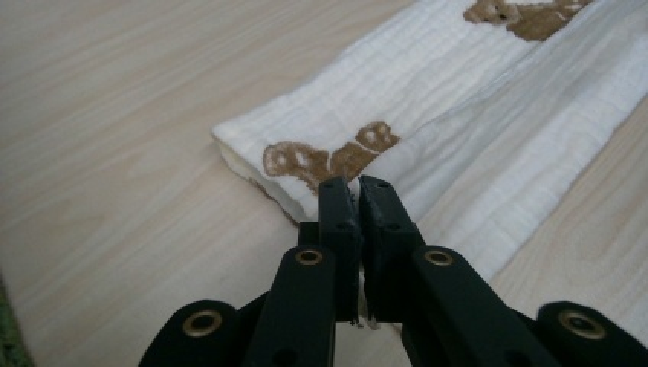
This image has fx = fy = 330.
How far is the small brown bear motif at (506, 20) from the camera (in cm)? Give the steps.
Actual span ≈ 6.8 cm
Edge pixels: (466, 20), (569, 20)
Span in the image = 569 − 466 = 103 px
Depth = focal length × actual span ÷ span in the image = 330 × 6.8 ÷ 103 = 21.8 cm
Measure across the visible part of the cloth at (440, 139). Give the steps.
Actual span ≈ 20.3 cm
Edge pixels: (216, 139), (609, 139)
Span in the image = 609 − 216 = 393 px
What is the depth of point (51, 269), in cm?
15.2
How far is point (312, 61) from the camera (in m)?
0.210
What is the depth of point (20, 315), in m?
0.142
